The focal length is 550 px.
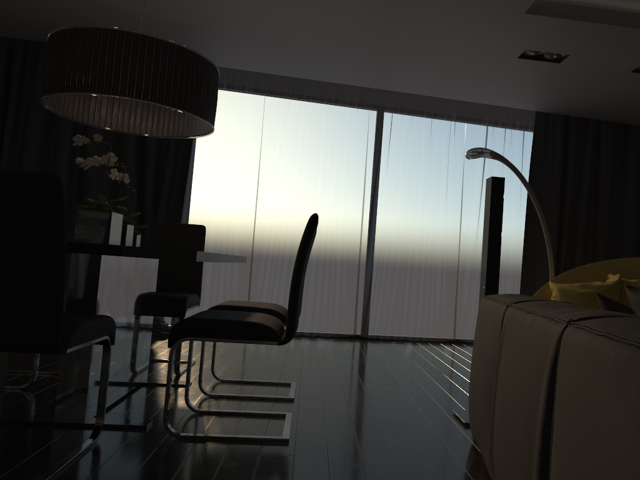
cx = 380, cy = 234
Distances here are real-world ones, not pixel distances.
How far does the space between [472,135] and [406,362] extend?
2.79m

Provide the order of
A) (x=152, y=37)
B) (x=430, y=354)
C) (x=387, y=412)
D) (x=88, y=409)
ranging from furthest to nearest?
(x=430, y=354) > (x=387, y=412) > (x=152, y=37) > (x=88, y=409)

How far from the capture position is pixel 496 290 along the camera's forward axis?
2854 mm

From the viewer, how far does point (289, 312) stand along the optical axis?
231 cm

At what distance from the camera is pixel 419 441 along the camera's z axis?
2.42 metres

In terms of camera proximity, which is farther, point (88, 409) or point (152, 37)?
point (152, 37)

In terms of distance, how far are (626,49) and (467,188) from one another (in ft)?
7.60

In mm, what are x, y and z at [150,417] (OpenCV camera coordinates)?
(-1039, 826, 2479)

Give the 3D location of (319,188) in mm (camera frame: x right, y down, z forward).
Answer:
(-629, -477, 5692)

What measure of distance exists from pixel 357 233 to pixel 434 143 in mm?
1322

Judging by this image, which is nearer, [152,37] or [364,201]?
[152,37]

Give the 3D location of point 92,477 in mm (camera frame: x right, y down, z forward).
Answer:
(-938, 790, 1790)

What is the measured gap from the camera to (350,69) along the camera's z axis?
4922 mm

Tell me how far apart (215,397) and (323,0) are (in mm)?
2588

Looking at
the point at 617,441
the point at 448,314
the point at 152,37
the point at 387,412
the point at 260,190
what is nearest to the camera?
the point at 617,441

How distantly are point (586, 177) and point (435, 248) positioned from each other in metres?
1.80

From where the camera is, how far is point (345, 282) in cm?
572

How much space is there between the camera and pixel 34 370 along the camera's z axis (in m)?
2.81

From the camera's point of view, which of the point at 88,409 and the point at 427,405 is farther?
the point at 427,405

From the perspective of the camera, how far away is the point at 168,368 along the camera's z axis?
2.23 metres

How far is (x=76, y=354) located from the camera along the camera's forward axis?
2.30m

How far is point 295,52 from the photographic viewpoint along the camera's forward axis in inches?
182

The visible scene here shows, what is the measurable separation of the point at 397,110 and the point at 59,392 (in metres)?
4.42
